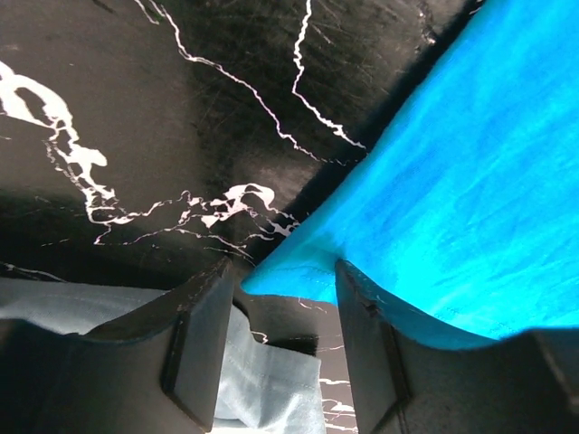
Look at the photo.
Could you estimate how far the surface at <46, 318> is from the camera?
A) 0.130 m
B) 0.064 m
A
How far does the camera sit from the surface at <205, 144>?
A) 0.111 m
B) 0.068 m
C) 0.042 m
A
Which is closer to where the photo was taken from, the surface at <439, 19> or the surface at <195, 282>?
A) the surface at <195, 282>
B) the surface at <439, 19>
B
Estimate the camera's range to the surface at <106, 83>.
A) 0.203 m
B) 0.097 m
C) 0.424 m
B
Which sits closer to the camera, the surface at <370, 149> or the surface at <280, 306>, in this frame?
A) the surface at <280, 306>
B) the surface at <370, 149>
B
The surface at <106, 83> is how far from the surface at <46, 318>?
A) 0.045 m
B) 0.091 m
B
